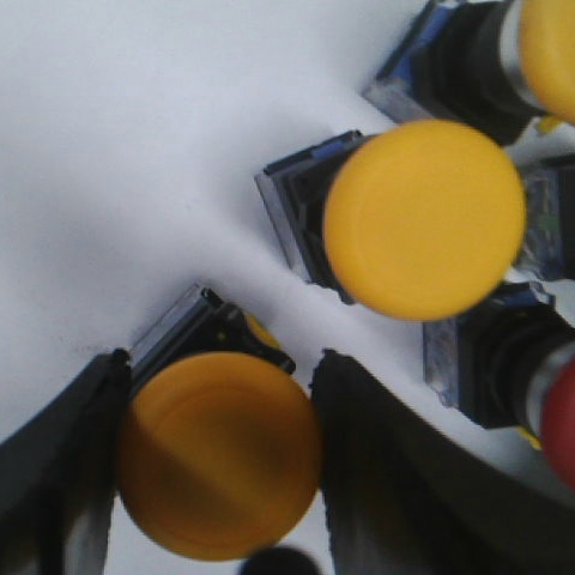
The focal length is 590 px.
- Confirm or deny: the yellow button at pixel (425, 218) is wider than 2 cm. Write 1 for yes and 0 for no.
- 1
